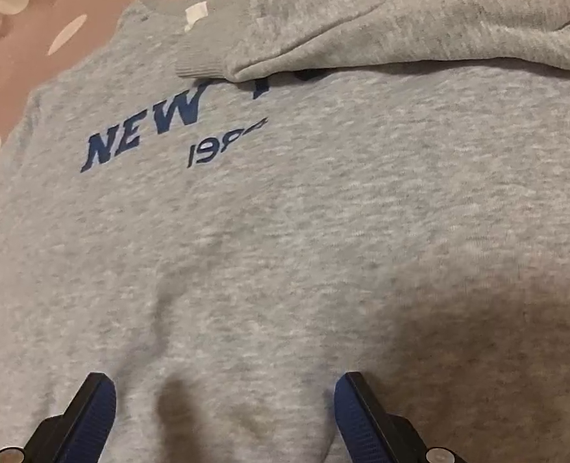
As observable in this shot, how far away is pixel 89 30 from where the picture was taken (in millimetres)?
365

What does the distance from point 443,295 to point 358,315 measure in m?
0.03

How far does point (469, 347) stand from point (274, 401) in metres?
0.06

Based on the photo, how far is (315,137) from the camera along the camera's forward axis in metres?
0.16

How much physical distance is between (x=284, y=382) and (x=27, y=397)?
0.455 feet

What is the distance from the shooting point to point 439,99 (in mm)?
147

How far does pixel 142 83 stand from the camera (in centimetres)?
24.8

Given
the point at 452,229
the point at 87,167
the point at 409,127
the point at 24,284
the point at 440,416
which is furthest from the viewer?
the point at 87,167

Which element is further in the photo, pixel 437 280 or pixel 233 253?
pixel 233 253

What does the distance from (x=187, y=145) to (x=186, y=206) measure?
1.61 inches

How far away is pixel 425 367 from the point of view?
0.11m

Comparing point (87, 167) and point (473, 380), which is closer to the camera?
point (473, 380)

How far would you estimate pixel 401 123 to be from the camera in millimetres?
149

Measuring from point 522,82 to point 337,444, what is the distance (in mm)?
150

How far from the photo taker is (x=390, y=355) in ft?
0.37

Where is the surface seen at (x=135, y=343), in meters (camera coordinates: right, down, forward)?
(-0.059, 0.044, 0.146)

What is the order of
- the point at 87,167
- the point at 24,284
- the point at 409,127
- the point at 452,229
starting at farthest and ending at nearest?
1. the point at 87,167
2. the point at 24,284
3. the point at 409,127
4. the point at 452,229

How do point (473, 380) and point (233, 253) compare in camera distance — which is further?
point (233, 253)

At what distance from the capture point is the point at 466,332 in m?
0.11

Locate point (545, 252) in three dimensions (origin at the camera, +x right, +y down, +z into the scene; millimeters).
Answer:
(85, 4, 110)

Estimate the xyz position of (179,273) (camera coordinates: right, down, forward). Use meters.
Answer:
(-0.042, 0.017, 0.155)

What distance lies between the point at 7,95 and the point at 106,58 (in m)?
0.24

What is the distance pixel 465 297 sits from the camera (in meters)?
0.11
